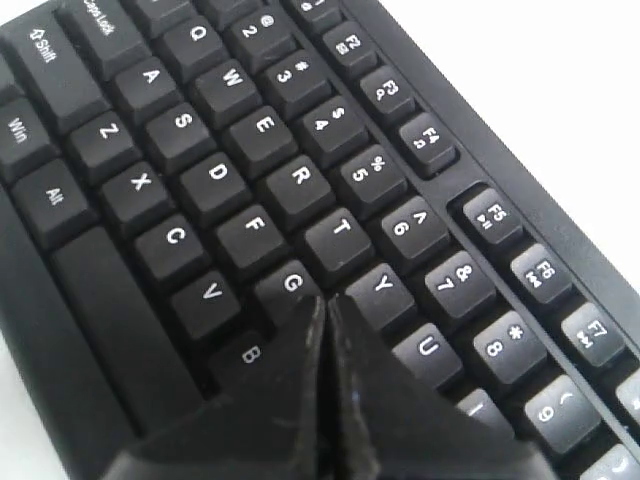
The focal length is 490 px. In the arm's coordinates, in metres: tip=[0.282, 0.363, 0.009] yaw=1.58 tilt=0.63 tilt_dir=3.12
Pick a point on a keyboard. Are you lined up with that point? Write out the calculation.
Keyboard: pixel (216, 162)
Going straight down, the gripper lands at: (325, 357)
Offset right in the picture ~ -0.031 m
Offset up in the picture ~ 0.052 m
Picture right, in the arm's axes = (cos(yaw), sin(yaw)) = (cos(1.58), sin(1.58)) = (-0.009, 1.000)
Picture up, in the arm's axes = (-sin(yaw), cos(yaw)) = (-1.000, -0.009)
Move = offset right * picture right + offset up * picture up = -0.031 * (-0.009, 1.000) + 0.052 * (-1.000, -0.009) = (-0.052, -0.031) m
Target = tip + move = (0.282, 0.363) + (-0.052, -0.031) = (0.230, 0.332) m
Length of the move = sqrt((-0.052)**2 + (-0.031)**2) = 0.061 m
Lined up (within 0.02 m)? 0.061 >= 0.02, so no
